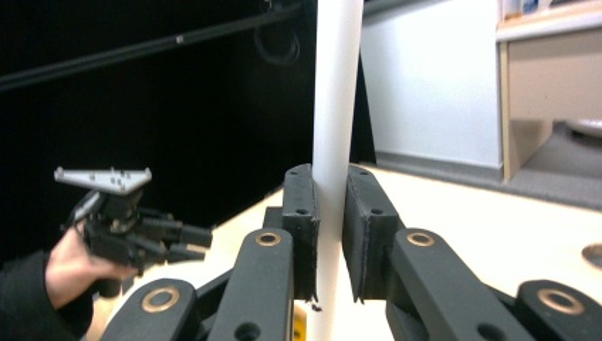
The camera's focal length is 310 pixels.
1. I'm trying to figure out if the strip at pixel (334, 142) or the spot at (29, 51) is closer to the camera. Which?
strip at pixel (334, 142)
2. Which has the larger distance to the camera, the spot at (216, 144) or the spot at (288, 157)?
spot at (288, 157)
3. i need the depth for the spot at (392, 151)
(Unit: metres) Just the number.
1.99
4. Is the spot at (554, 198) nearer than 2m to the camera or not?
Yes
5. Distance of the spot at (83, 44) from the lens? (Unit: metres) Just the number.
1.09
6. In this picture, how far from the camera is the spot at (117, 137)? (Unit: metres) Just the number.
1.20
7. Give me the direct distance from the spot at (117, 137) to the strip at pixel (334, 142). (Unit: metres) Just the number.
1.34
